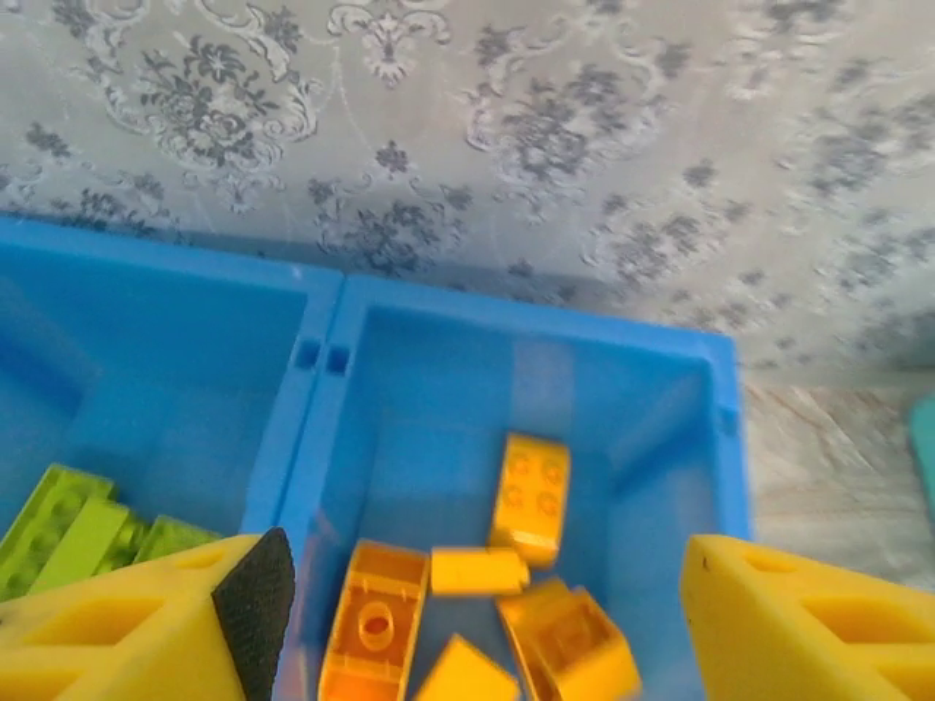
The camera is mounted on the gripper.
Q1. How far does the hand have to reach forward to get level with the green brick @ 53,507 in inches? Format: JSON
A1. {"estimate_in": 5.1}

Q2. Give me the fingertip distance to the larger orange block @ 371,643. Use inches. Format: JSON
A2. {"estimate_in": 6.1}

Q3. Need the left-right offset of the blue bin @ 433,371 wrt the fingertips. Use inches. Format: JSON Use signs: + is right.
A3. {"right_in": -0.8}

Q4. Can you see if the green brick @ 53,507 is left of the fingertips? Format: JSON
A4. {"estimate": true}

